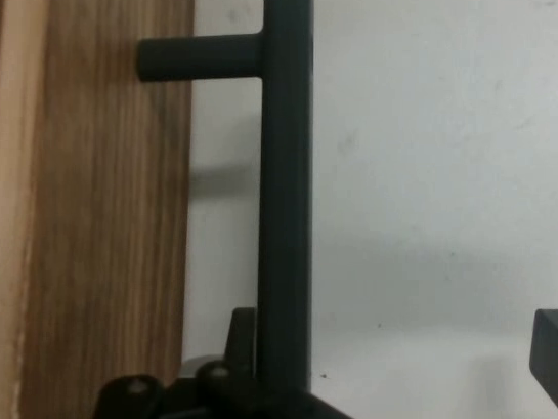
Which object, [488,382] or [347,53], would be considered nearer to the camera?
[488,382]

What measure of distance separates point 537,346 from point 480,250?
2.35 inches

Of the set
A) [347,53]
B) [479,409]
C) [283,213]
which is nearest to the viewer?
[283,213]

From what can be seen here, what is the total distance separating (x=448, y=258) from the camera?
0.747 feet

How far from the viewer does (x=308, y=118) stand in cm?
17.6

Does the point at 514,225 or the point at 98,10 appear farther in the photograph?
the point at 514,225

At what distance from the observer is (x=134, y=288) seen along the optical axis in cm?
19.1

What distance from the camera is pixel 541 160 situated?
0.745 ft

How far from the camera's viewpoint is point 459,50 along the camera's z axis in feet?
0.787

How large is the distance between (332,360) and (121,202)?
10.0cm

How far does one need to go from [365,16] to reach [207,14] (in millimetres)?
66

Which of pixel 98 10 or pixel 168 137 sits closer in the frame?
pixel 98 10

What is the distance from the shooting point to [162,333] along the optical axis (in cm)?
21.3

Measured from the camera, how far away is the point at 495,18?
0.239m

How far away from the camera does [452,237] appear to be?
9.01 inches

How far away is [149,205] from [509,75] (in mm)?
142

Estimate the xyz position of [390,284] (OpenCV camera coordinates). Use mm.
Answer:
(42, 28, 230)

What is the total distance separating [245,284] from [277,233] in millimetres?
78

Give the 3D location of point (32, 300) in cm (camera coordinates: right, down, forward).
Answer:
(-5.4, 2.0, 13.8)

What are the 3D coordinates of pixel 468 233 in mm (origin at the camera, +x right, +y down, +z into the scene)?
(70, 9, 228)

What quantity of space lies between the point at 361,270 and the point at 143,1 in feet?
0.398

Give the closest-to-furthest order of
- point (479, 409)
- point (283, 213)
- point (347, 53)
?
point (283, 213)
point (479, 409)
point (347, 53)

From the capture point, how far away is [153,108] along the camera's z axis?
208mm
